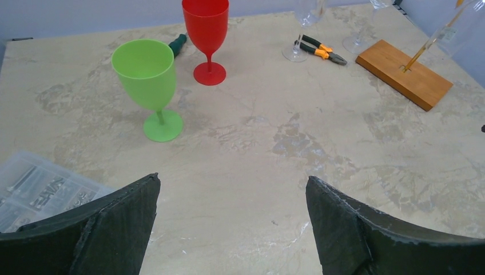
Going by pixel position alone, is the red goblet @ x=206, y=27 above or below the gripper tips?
Above.
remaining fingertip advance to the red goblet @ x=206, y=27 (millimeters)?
~346 millimetres.
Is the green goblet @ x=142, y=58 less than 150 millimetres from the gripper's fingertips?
No.
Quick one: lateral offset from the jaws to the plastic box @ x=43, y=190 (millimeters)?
Left by 300 millimetres.
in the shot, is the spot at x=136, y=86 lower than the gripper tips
No.
